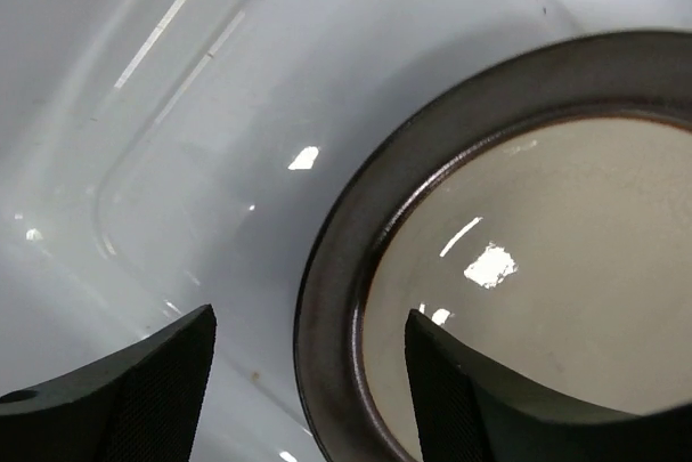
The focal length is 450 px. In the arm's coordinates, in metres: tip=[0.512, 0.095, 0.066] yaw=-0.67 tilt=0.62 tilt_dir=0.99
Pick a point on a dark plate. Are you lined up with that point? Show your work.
Dark plate: at (632, 74)
Where the gripper would land, going straight down: (312, 300)
Gap right in the image ≈ 0.104 m
Gap up in the image ≈ 0.077 m
Image right, in the arm's axes = (cos(yaw), sin(yaw)) = (cos(-0.67), sin(-0.67)) = (0.784, -0.621)
Image up, in the arm's axes = (-sin(yaw), cos(yaw)) = (0.621, 0.784)
Move = gap right × image right + gap up × image up = 0.104 × (0.784, -0.621) + 0.077 × (0.621, 0.784) = (0.129, -0.004) m
New position = tip + move = (0.512, 0.095) + (0.129, -0.004) = (0.641, 0.091) m
Distance to move = √(0.129² + (-0.004)²) = 0.129 m
Lined up (within 0.02 m)? 0.129 ≥ 0.02, so no
